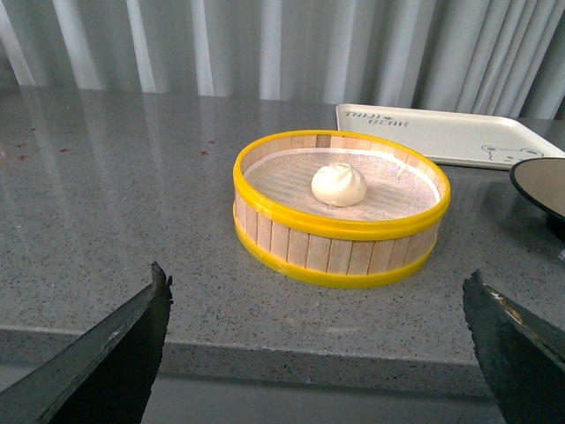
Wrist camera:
Measured against the white pleated bun near (339,185) and the yellow-rimmed wooden steamer basket near (340,252), the gripper tips sit closer to the yellow-rimmed wooden steamer basket.
